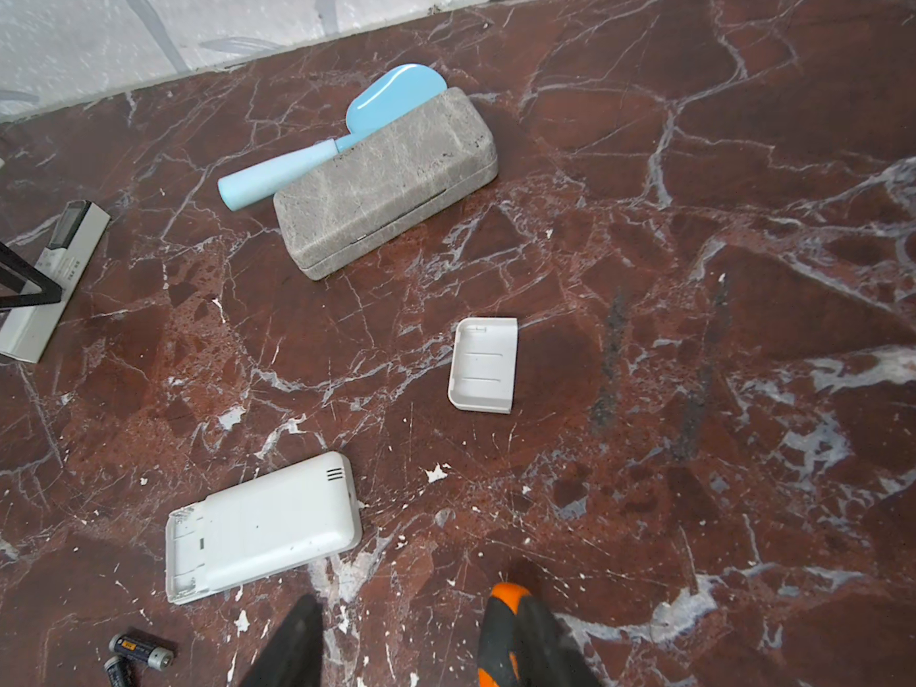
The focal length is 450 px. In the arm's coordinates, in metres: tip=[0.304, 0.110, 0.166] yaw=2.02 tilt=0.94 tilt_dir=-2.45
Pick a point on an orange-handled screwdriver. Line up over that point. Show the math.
Orange-handled screwdriver: pixel (495, 653)
Where the gripper would land: (497, 595)
Offset right in the image ≈ -0.003 m
Offset up in the image ≈ -0.022 m
Image right, in the arm's axes = (cos(yaw), sin(yaw)) = (cos(2.02), sin(2.02)) = (-0.434, 0.901)
Image up, in the arm's axes = (-sin(yaw), cos(yaw)) = (-0.901, -0.434)
Move = offset right × image right + offset up × image up = -0.003 × (-0.434, 0.901) + (-0.022) × (-0.901, -0.434) = (0.021, 0.007) m
Target = tip + move = (0.304, 0.110) + (0.021, 0.007) = (0.325, 0.117) m
Distance to move = √(0.021² + 0.007²) = 0.022 m
Already lined up (within 0.02 m)? 0.022 ≥ 0.02, so no
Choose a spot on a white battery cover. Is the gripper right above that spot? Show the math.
White battery cover: pixel (483, 365)
Where the gripper would land: (497, 595)
Offset right in the image ≈ 0.001 m
Offset up in the image ≈ 0.119 m
Image right, in the arm's axes = (cos(yaw), sin(yaw)) = (cos(2.02), sin(2.02)) = (-0.434, 0.901)
Image up, in the arm's axes = (-sin(yaw), cos(yaw)) = (-0.901, -0.434)
Move = offset right × image right + offset up × image up = 0.001 × (-0.434, 0.901) + 0.119 × (-0.901, -0.434) = (-0.108, -0.051) m
Target = tip + move = (0.304, 0.110) + (-0.108, -0.051) = (0.196, 0.059) m
Distance to move = √((-0.108)² + (-0.051)²) = 0.119 m
Lined up (within 0.02 m)? 0.119 ≥ 0.02, so no
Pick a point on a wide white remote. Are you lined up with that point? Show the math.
Wide white remote: pixel (261, 528)
Where the gripper would land: (497, 595)
Offset right in the image ≈ -0.137 m
Offset up in the image ≈ 0.034 m
Image right, in the arm's axes = (cos(yaw), sin(yaw)) = (cos(2.02), sin(2.02)) = (-0.434, 0.901)
Image up, in the arm's axes = (-sin(yaw), cos(yaw)) = (-0.901, -0.434)
Move = offset right × image right + offset up × image up = -0.137 × (-0.434, 0.901) + 0.034 × (-0.901, -0.434) = (0.029, -0.138) m
Target = tip + move = (0.304, 0.110) + (0.029, -0.138) = (0.333, -0.028) m
Distance to move = √(0.029² + (-0.138)²) = 0.141 m
Lined up (within 0.02 m)? 0.141 ≥ 0.02, so no
